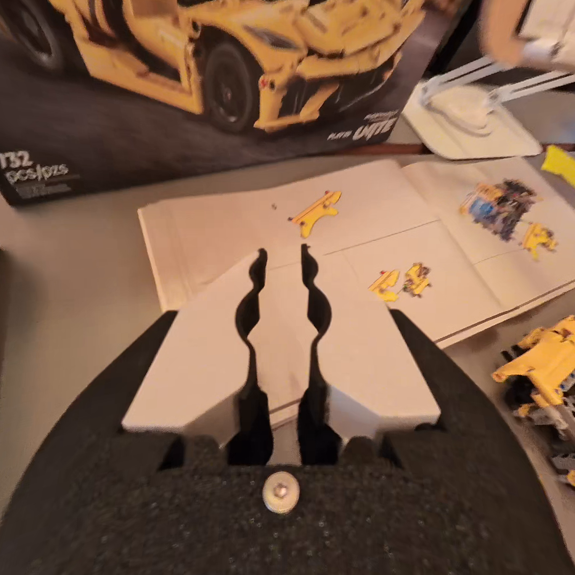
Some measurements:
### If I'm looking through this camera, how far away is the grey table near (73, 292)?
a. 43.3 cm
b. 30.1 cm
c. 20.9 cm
c

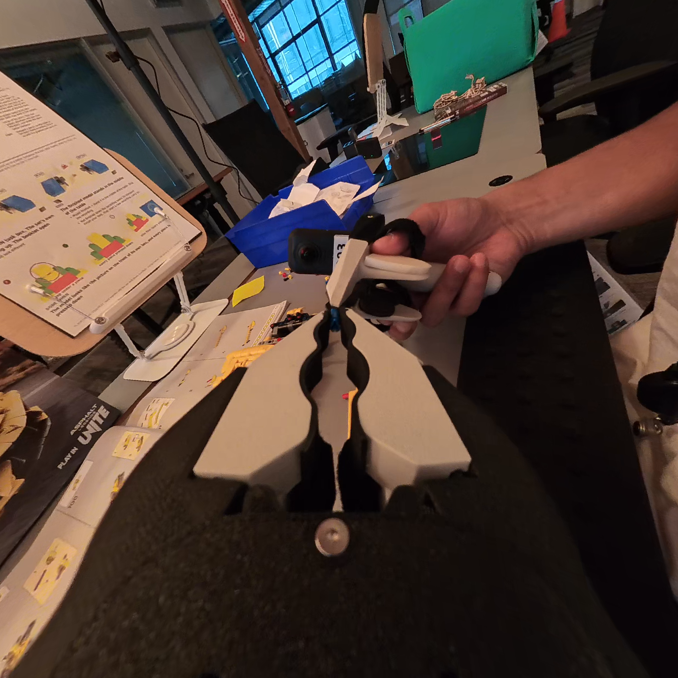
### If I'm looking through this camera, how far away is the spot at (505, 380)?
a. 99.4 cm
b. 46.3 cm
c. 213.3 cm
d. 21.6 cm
d

